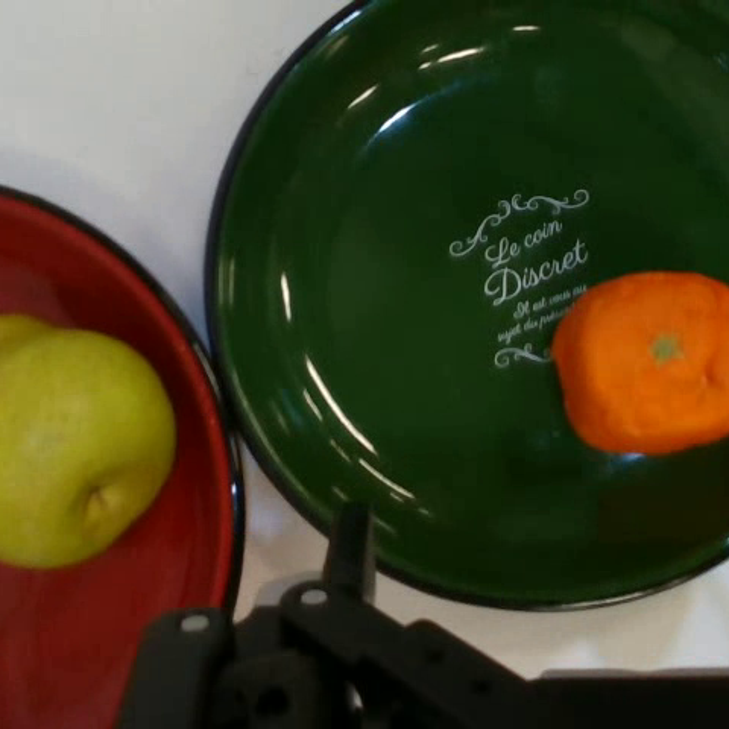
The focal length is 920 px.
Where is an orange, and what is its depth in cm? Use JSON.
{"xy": [658, 362], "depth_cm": 28.3}
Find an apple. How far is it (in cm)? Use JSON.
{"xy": [46, 438], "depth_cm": 28.3}
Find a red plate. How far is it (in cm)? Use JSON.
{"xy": [9, 669], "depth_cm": 34.1}
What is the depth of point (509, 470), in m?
0.331
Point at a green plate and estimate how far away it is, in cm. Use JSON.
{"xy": [374, 304], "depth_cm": 34.3}
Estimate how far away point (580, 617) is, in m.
0.325
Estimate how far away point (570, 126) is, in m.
0.342
